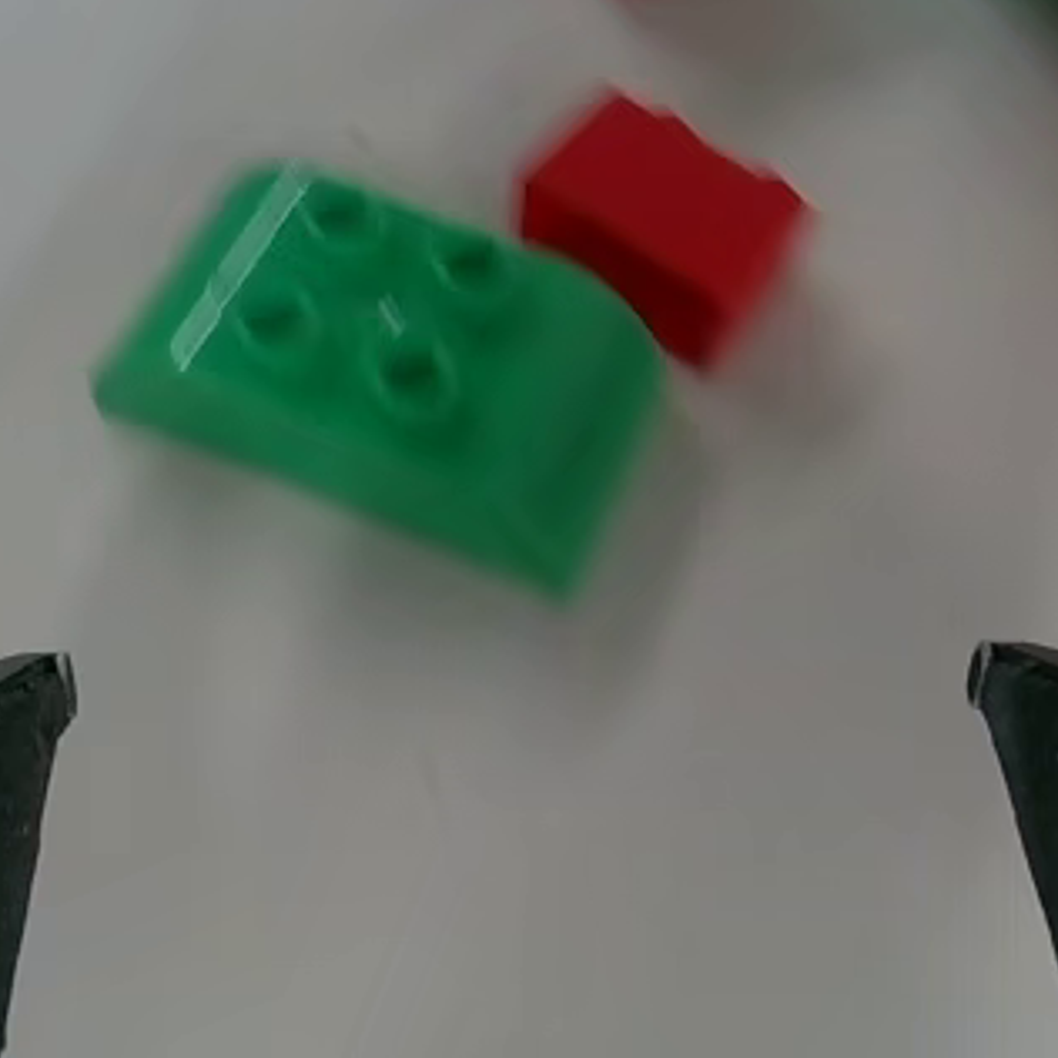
Sweeping the gripper from the image's left edge toward its right edge, which object does it meet first, the green block at pixel 423,369 or the red block at pixel 691,232?
the green block
If the image were rotated by two quarter turns, would the red block at pixel 691,232 sit on the left or right?
left
